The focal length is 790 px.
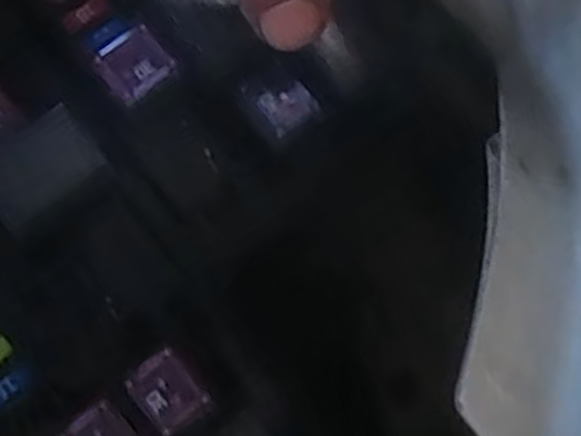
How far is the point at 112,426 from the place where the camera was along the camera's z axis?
0.153 meters

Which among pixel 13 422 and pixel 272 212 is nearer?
pixel 13 422

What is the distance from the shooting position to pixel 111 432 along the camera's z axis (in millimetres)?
153

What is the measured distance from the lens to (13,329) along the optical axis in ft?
0.515

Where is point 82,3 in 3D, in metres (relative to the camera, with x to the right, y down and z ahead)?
(-0.046, -0.048, 0.175)

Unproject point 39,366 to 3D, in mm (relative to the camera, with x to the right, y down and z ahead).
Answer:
(-50, 30, 156)

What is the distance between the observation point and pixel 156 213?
169 mm

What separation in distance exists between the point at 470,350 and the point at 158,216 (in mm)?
72

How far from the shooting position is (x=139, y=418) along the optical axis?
0.154m

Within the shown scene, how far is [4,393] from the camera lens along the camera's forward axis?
153 millimetres

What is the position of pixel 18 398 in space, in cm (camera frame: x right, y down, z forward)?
(-5.3, 3.5, 15.3)

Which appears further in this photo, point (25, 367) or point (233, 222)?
point (233, 222)

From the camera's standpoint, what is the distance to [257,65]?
16.6 centimetres

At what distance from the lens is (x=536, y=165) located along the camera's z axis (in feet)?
0.496

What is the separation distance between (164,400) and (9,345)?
3.3cm

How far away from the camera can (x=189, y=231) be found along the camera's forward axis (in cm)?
17.1

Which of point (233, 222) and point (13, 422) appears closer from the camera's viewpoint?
point (13, 422)

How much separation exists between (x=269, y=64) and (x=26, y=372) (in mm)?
80
